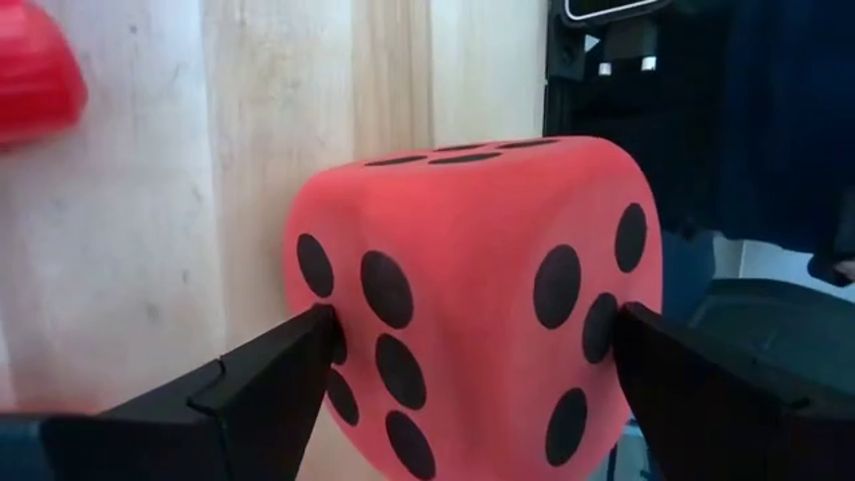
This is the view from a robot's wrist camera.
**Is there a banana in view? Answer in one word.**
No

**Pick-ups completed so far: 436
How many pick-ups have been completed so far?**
436 pick-ups have been completed so far.

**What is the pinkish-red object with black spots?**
It is a large die.

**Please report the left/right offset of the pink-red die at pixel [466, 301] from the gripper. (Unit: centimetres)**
Estimate: 0.4 cm to the left.

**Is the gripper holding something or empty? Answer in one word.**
Holding

